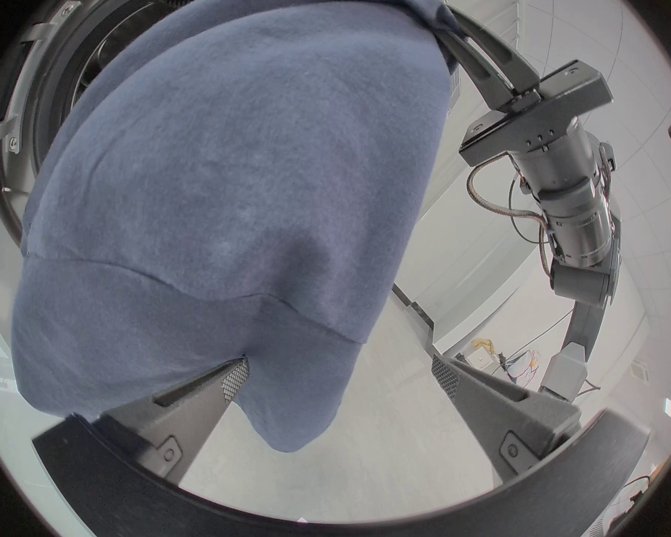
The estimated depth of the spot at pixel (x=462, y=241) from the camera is 2.1 meters.
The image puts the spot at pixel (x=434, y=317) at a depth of 2.3 meters.
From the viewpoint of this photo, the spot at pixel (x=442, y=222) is 2.2 meters away.
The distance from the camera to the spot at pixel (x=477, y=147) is 0.1 meters.
